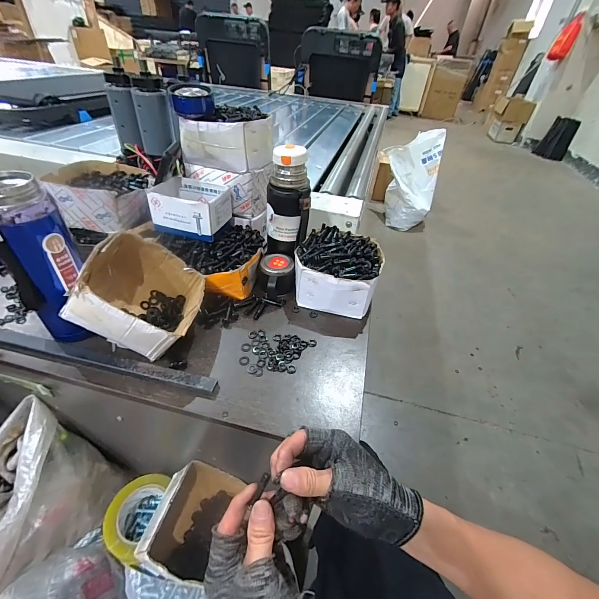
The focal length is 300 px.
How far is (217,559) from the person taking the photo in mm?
281

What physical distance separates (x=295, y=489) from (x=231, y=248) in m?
0.38

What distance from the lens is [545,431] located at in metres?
1.11

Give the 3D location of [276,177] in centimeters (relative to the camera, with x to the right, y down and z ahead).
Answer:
(-3.8, -20.1, 50.3)

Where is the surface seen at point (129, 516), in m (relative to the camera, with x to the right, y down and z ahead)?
(-0.291, 0.373, 0.522)

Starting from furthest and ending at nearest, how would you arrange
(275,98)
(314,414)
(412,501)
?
(275,98) → (314,414) → (412,501)

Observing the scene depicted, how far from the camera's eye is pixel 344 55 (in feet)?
6.04

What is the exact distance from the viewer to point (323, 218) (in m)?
0.72

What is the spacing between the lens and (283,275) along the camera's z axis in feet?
1.76

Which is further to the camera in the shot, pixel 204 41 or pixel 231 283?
pixel 204 41

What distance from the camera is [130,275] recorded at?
48.4 cm

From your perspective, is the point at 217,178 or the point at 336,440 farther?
the point at 217,178

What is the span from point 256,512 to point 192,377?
0.18 m

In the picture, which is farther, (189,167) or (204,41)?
(204,41)

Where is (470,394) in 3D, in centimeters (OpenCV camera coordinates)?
(69.5, 38.7, 123.5)

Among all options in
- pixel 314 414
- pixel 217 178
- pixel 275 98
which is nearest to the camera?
pixel 314 414

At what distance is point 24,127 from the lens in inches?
40.49

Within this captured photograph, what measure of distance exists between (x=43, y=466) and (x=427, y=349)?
1327mm

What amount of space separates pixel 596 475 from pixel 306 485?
1.30 meters

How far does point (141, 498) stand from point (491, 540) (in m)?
0.55

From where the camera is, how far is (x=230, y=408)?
1.284 ft

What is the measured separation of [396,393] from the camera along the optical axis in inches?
49.16

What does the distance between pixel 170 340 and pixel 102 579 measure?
593 mm
